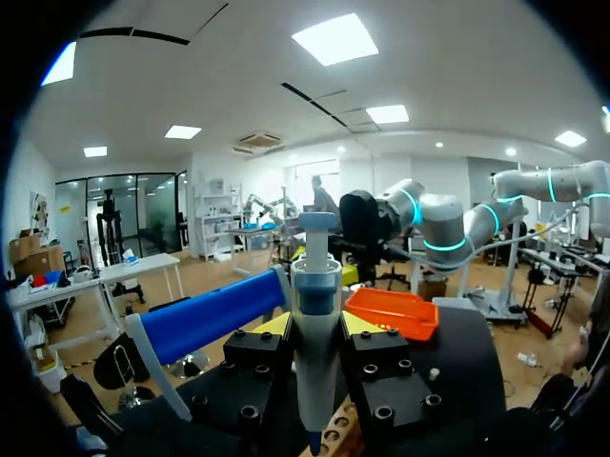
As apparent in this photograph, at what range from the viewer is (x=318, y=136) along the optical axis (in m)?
3.940

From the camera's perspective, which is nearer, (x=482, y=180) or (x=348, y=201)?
(x=348, y=201)

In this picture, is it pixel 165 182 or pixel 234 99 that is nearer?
pixel 234 99

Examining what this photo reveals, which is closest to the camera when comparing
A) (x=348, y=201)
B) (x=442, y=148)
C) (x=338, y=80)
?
(x=348, y=201)

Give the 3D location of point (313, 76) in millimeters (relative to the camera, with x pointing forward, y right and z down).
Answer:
(1736, -20, -1818)

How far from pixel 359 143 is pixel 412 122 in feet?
4.500

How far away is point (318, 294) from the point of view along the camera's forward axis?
10.6cm

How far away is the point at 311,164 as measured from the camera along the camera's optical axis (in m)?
5.955

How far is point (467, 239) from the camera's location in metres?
0.363

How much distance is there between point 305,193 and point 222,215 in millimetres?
2636

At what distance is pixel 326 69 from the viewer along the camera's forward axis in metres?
1.592

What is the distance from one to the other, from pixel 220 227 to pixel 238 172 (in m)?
1.555

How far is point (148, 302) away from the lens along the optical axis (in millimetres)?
1966

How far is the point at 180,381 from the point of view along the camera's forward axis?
940mm

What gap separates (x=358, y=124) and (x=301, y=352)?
150.97 inches

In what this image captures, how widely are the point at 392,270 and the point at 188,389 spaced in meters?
2.827

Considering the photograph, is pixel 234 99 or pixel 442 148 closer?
pixel 234 99

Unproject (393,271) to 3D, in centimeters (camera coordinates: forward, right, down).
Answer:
(272.2, 111.8, 47.7)

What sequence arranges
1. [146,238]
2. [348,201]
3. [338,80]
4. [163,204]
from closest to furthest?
[348,201], [338,80], [146,238], [163,204]

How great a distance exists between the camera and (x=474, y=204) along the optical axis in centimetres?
390.8

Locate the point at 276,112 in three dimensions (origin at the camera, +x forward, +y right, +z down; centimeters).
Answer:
(265.6, -58.6, -194.4)

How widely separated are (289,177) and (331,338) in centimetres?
632.9

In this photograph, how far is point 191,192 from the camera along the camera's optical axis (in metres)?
3.992
